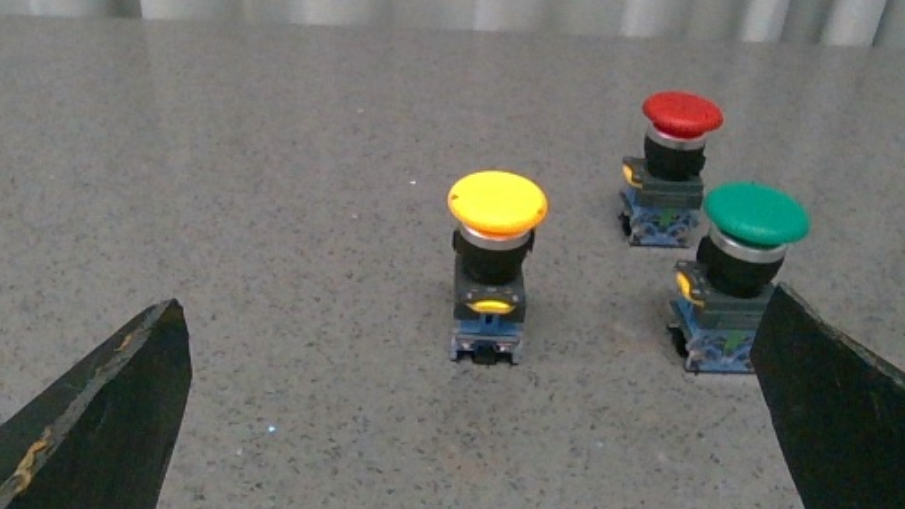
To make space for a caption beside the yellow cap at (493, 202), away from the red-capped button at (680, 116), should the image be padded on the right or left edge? Left
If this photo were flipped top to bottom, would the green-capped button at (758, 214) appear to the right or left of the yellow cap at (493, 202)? Right
